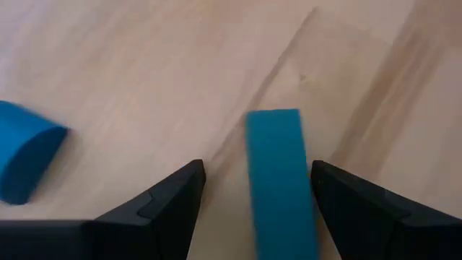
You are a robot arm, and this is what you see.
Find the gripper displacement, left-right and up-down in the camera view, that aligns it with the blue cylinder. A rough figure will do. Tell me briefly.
That's 9 centimetres left and 2 centimetres up.
